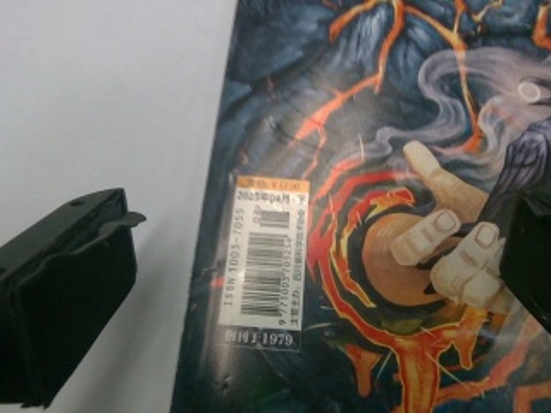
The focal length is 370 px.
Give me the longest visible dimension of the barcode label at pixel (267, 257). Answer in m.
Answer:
0.042 meters
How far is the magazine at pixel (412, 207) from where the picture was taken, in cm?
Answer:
9.9 centimeters
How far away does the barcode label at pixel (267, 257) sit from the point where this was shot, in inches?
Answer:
3.7 inches
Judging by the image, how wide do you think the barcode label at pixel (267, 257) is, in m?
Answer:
0.020 meters
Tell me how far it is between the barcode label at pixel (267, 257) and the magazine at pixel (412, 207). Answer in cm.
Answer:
4.0 centimeters
